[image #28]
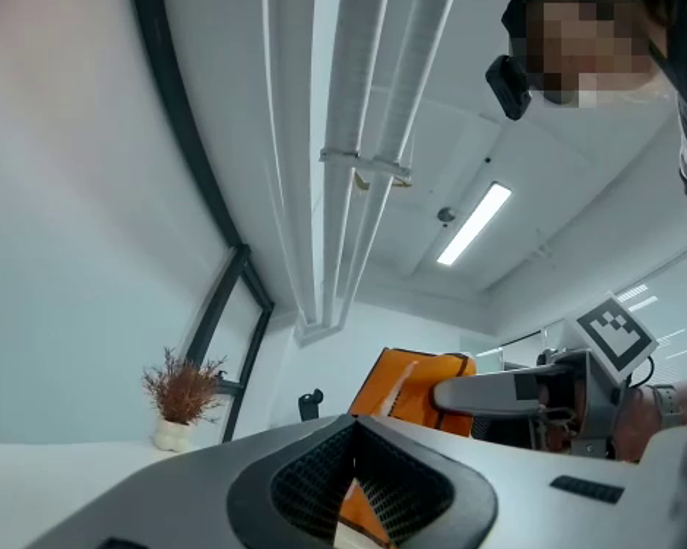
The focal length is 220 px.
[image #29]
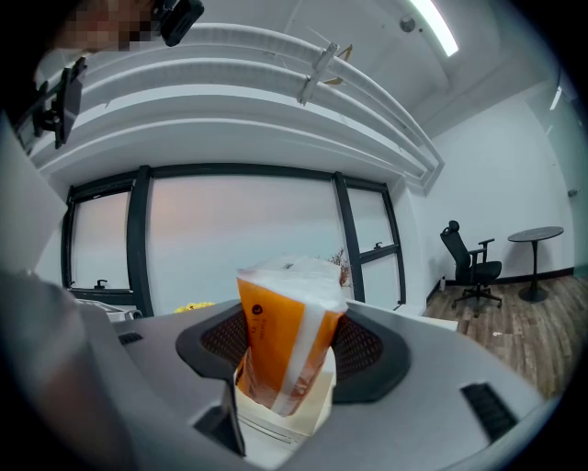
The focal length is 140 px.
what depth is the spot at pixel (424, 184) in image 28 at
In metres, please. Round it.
2.4
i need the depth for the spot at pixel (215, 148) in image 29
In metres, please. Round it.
0.8
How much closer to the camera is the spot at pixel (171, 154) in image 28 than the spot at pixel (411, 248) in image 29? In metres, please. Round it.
0.7
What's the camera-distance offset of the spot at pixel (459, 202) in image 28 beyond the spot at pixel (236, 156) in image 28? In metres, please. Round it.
1.6
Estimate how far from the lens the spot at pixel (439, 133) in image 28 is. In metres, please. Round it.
1.9
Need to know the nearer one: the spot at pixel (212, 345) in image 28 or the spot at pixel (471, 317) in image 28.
spot at pixel (212, 345) in image 28
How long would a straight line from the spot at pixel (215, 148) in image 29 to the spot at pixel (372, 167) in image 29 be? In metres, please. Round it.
1.5
